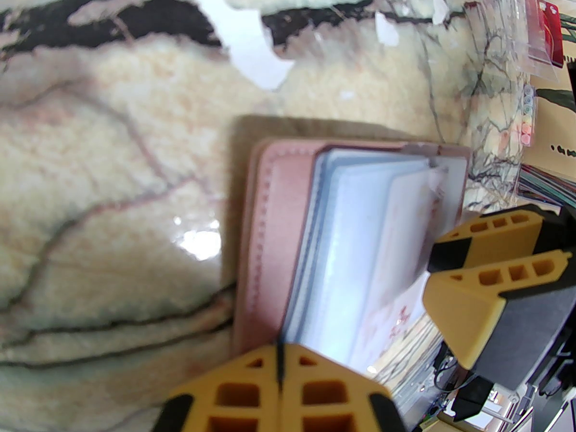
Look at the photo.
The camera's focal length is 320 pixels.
how much further does the gripper need to advance to be level with the white credit card at (x=408, y=231)
[centimeters] Round it. Answer in JSON.
=> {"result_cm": 3}
Does the white credit card at (x=408, y=231) lie left or right of the jaws? Answer in JSON.
=> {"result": "right"}
Tell me the distance between the camera and the card holder at (x=270, y=231). [centimeters] Round it. Answer in JSON.
=> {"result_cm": 7}
To center the gripper's aim on the card holder at (x=270, y=231), which vertical direction in the camera picture? Answer in JSON.
=> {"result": "up"}
